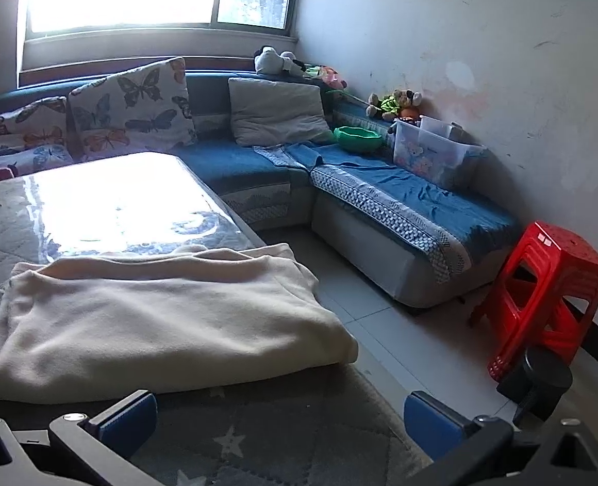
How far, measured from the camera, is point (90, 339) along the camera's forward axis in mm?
231

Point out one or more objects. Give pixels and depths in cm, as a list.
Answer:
- red stool [548,295]: 106.6 cm

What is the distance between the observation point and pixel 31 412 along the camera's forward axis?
0.19 m

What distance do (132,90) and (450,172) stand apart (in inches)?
62.70

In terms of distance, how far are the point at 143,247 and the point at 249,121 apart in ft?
6.03

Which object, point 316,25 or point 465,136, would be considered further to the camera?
point 316,25

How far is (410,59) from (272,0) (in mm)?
1393

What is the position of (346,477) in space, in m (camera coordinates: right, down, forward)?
(0.031, 0.141, 0.202)

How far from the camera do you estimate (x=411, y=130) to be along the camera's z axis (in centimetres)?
187.0

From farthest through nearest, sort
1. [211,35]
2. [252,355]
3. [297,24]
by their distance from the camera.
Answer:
[297,24] > [211,35] > [252,355]

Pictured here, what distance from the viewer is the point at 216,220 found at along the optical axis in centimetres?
46.7

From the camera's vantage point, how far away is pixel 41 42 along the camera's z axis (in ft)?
6.04

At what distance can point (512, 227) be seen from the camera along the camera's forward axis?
1577 millimetres

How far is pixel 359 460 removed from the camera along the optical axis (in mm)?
214

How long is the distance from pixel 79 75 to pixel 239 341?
228.5 centimetres

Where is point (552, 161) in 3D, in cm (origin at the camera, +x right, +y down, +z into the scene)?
(120.2, -43.2, 152.0)

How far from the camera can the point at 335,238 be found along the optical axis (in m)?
1.75

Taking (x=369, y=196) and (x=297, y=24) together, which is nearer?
(x=369, y=196)
